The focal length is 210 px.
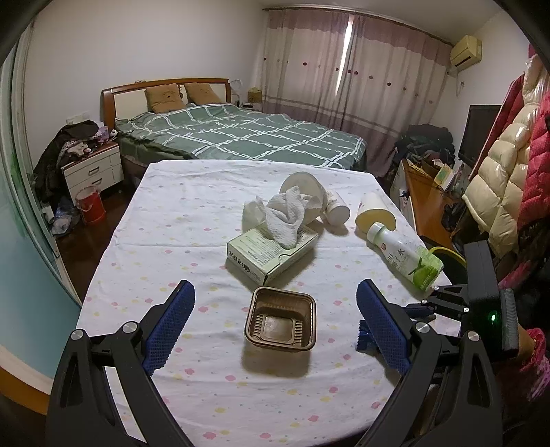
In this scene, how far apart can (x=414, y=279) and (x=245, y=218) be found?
31.1cm

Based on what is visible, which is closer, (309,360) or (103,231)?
(309,360)

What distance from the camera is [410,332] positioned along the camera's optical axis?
0.06 m

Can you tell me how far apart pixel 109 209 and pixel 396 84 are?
3.73m

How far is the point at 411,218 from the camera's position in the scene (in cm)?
95.0

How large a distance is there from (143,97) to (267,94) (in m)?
2.10

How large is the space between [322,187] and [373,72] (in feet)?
10.20

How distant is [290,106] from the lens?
3004 mm

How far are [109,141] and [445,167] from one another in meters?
3.08

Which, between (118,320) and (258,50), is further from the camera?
(258,50)

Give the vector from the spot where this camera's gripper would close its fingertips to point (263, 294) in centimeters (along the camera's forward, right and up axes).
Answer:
(10.1, -1.1, -4.2)

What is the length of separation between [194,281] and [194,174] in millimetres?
302

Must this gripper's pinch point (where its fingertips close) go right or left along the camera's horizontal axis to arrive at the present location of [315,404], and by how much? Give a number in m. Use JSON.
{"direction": "right", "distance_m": 0.043}

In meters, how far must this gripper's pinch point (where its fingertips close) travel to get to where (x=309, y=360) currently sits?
0.13

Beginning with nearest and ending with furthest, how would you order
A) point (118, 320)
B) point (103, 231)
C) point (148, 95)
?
point (118, 320), point (103, 231), point (148, 95)

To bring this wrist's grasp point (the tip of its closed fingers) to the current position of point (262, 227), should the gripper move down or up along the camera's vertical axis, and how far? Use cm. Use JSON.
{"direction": "up", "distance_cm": 3.4}

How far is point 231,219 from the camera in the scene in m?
0.37

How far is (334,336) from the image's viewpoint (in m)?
0.22

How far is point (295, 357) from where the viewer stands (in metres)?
0.20

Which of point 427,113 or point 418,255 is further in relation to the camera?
point 427,113

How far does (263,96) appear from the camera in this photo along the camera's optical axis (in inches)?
122.61

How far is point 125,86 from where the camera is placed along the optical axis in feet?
4.58

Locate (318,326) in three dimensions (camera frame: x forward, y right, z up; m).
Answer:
(0.229, 0.054, -0.118)

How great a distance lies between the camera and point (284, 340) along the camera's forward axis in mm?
208

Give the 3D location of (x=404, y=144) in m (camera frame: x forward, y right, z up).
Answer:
(1.997, 1.546, 0.960)

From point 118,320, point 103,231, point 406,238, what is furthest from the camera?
point 103,231

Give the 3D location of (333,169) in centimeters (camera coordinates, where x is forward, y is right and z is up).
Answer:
(57.4, 17.2, 16.3)
